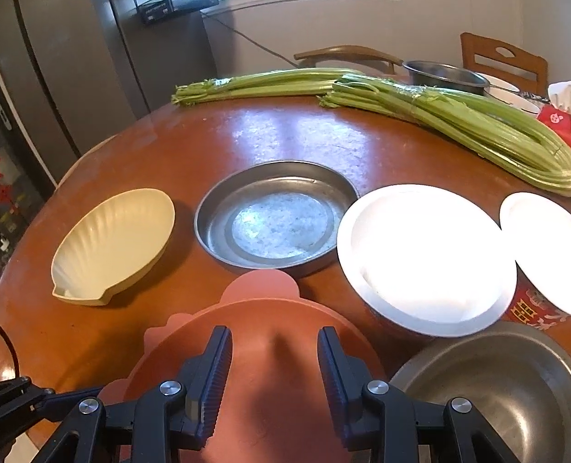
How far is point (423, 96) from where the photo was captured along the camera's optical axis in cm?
31.3

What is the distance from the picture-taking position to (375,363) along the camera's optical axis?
0.13 meters

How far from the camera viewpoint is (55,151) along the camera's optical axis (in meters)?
1.04

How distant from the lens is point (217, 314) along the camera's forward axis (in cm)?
15.9

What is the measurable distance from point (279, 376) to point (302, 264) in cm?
7.4

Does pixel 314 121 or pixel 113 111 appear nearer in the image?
pixel 314 121

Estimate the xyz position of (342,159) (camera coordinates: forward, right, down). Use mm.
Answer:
(309, 65, -83)

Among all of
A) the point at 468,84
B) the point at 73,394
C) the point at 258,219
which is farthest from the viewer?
the point at 468,84

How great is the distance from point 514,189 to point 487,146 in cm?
6.4

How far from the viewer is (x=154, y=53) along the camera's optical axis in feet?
2.75

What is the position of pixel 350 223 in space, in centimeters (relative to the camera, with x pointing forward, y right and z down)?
(16.0, 3.7, -0.5)

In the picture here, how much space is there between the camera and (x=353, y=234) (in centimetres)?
15.4

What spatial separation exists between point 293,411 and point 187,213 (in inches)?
8.48

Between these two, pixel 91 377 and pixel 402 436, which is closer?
pixel 402 436

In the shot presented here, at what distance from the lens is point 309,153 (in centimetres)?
32.8

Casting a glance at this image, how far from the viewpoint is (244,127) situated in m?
0.41

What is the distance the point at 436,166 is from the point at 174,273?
0.966ft

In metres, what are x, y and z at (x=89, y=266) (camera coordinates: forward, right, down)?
(0.238, -0.201, 0.031)

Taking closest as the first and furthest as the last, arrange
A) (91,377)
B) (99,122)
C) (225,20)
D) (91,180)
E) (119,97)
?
(91,377)
(91,180)
(119,97)
(99,122)
(225,20)

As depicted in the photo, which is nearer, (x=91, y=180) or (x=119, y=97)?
(x=91, y=180)

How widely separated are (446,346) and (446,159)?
0.852ft

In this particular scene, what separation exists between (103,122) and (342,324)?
1129 millimetres

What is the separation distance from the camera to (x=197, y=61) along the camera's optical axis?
3.618 feet
